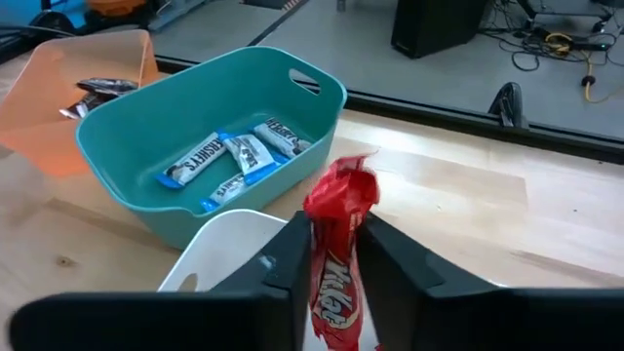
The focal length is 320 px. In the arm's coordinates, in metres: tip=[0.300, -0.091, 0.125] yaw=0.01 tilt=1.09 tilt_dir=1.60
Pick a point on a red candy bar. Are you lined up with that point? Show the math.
Red candy bar: pixel (337, 244)
Where the gripper would land, going straight down: (340, 226)
Gap right in the picture: about -0.001 m
Gap up in the picture: about -0.011 m
Picture right, in the arm's axes = (cos(yaw), sin(yaw)) = (cos(0.01), sin(0.01)) = (1.000, 0.010)
Picture up, in the arm's axes = (-sin(yaw), cos(yaw)) = (-0.010, 1.000)
Move = gap right * picture right + gap up * picture up = -0.001 * (1.000, 0.010) + (-0.011) * (-0.010, 1.000) = (-0.001, -0.011) m
Target = tip + move = (0.300, -0.091) + (-0.001, -0.011) = (0.299, -0.102) m
Length of the move = sqrt((-0.001)^2 + (-0.011)^2) = 0.011 m
Lined up (within 0.02 m)? 0.011 < 0.02, so yes
